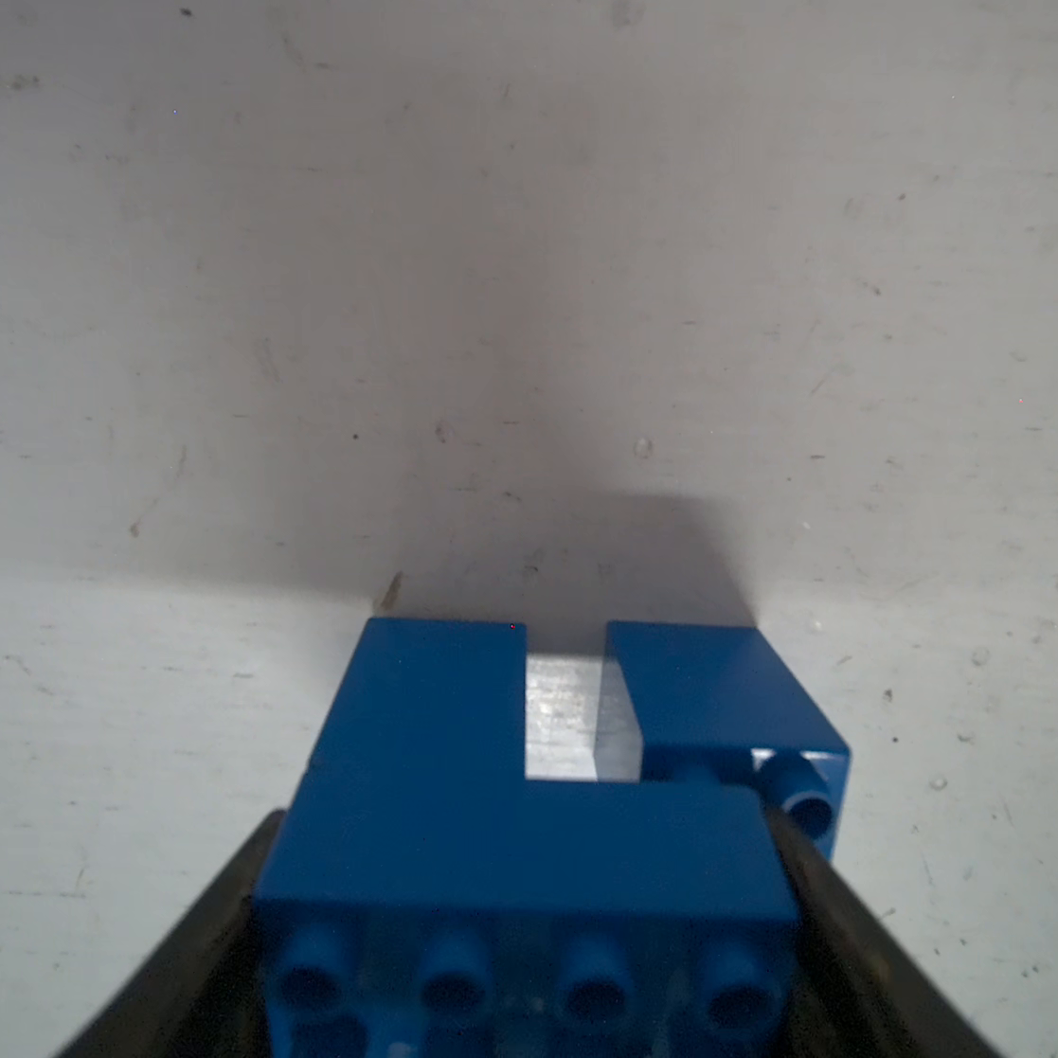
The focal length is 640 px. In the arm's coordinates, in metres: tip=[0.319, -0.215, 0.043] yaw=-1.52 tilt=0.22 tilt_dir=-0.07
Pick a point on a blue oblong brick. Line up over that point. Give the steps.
Blue oblong brick: pixel (519, 867)
Where the gripper would land: (519, 838)
Gap right in the picture ≈ 0.000 m
Gap up in the picture ≈ 0.016 m, ignoring height (the point only appears below the landing spot because of the viewpoint)
Picture right, in the arm's axes = (cos(yaw), sin(yaw)) = (cos(-1.52), sin(-1.52)) = (0.051, -0.999)
Picture up, in the arm's axes = (-sin(yaw), cos(yaw)) = (0.999, 0.051)
Move = gap right × picture right + gap up × picture up = 0.000 × (0.051, -0.999) + 0.016 × (0.999, 0.051) = (0.016, 0.001) m
Goal = tip + move = (0.319, -0.215) + (0.016, 0.001) = (0.335, -0.214) m
Length of the move = √(0.016² + 0.001²) = 0.016 m
Lined up before the move (within 0.02 m)? 0.016 < 0.02, so yes
